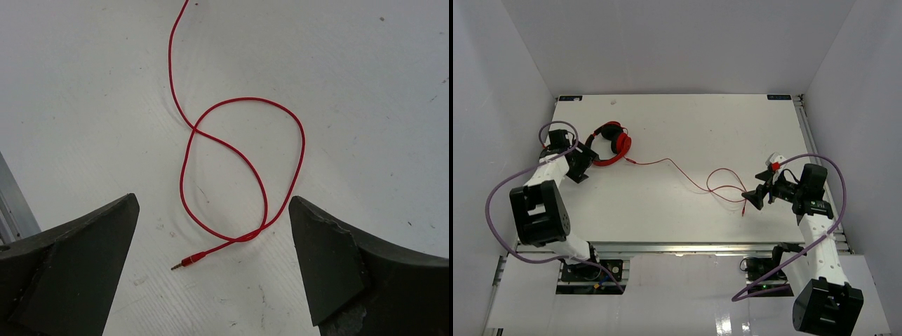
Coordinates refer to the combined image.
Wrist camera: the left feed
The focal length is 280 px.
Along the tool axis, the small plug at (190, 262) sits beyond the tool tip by 1.6 centimetres.
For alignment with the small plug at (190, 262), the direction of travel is left.
